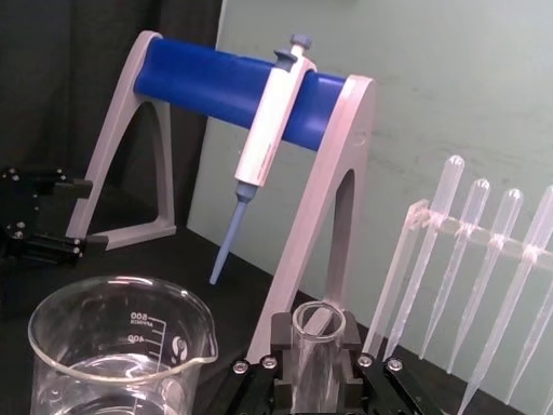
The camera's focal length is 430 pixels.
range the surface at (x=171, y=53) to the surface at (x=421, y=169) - 0.47 m
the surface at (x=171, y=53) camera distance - 0.47 m
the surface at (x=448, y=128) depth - 0.70 m
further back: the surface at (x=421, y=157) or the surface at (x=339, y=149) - the surface at (x=421, y=157)
